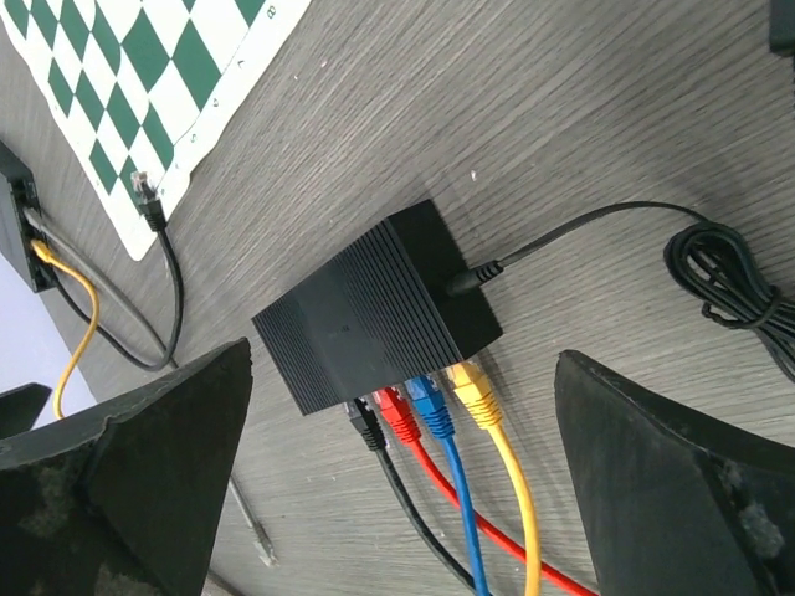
### Compute the depth of the black adapter at <367, 328> in camera coordinates.
Approximately 24.6 centimeters.

### Give me the range from the camera to the red plug.
That's 27.0 centimeters.

### would the black adapter at <367, 328> be more than 2.7 centimeters across
Reply YES or NO.
YES.

### Roughly how far is the red plug at <395, 410> from the black adapter at <367, 328> in the actual scene?
That's roughly 5.0 centimeters.

